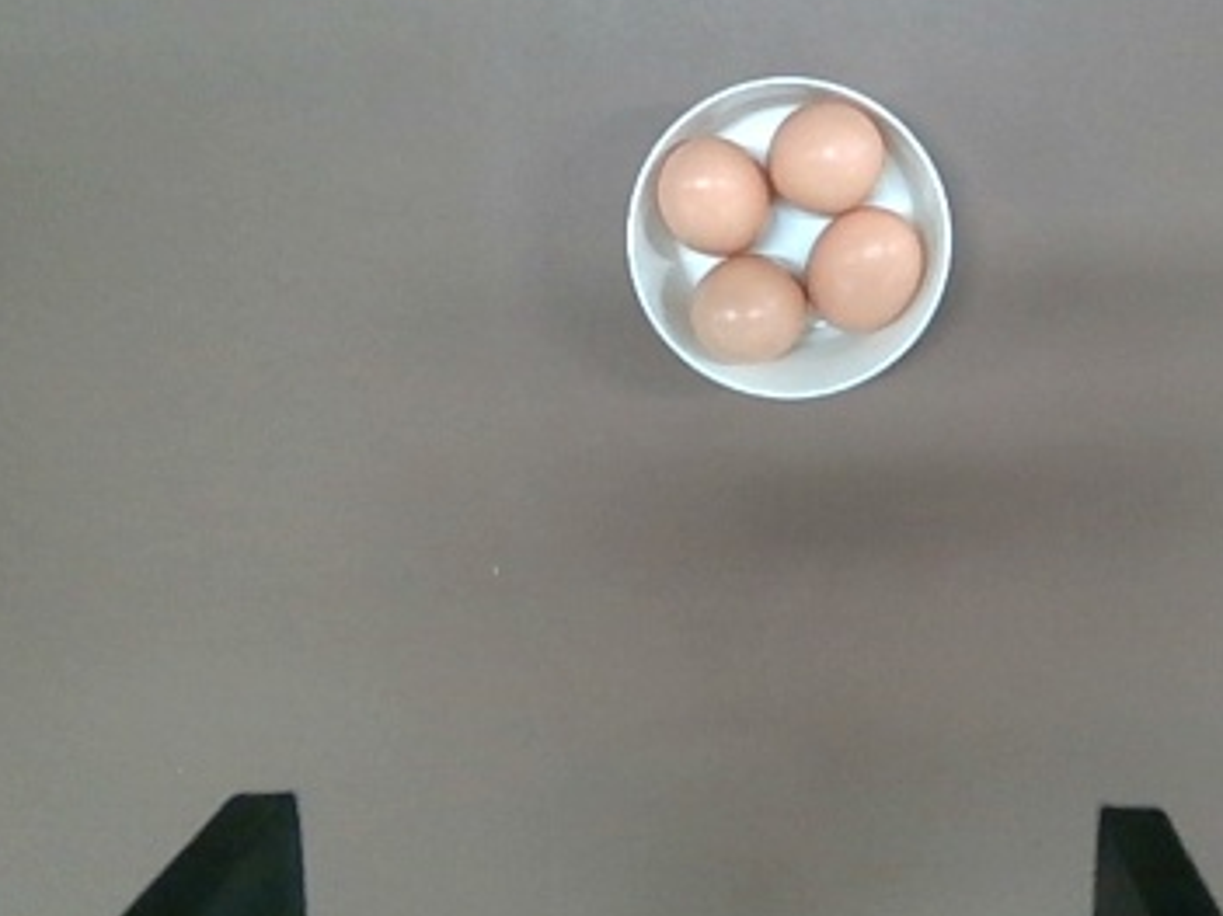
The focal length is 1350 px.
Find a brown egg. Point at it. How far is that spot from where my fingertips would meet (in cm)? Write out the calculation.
Where the fingertips would meet: pixel (710, 830), depth ≈ 16.4 cm
Brown egg: pixel (865, 266), depth ≈ 49.0 cm
Ahead = object depth - fingertip depth = 49.0 - 16.4 = 32.6 cm
Right of the fingertips ≈ 3.5 cm
Down from the fingertips ≈ -8.6 cm
Distance = sqrt(ahead^2 + right^2 + down^2) = sqrt(32.6^2 + 3.5^2 + (-8.6)^2) = 33.9 cm
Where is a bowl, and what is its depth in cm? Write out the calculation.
Location: (834, 360)
Opposite edges: (628, 238), (949, 238)
Size in pixels = 949 - 628 = 321 px
Physical size ≈ 11.9 cm
Distance from the camera = focal length * physical size / size in pixels = 1350 * 11.9 / 321 = 50.0 cm
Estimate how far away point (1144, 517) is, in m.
0.557
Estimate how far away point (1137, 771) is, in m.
0.582
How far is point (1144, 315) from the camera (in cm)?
53.9
